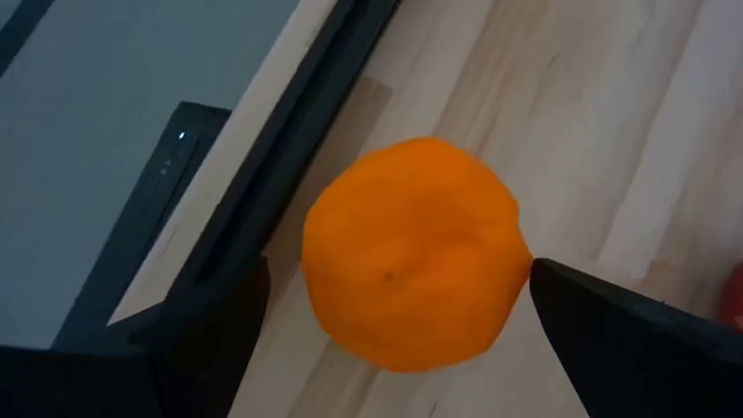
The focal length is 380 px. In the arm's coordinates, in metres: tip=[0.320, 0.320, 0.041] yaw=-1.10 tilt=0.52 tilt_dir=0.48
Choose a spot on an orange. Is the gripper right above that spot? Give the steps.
Orange: at (412, 253)
Where the gripper would land: (409, 278)
Error right in the picture ≈ 0.000 m
Error up in the picture ≈ 0.007 m
Picture right, in the arm's axes = (cos(yaw), sin(yaw)) = (cos(-1.10), sin(-1.10)) = (0.454, -0.891)
Picture up, in the arm's axes = (-sin(yaw), cos(yaw)) = (0.891, 0.454)
Move = error right × picture right + error up × picture up = 0.000 × (0.454, -0.891) + 0.007 × (0.891, 0.454) = (0.006, 0.003) m
Target = tip + move = (0.320, 0.320) + (0.006, 0.003) = (0.326, 0.323) m
Length of the move = √(0.006² + 0.003²) = 0.007 m
Lined up (within 0.02 m)? 0.007 < 0.02, so yes
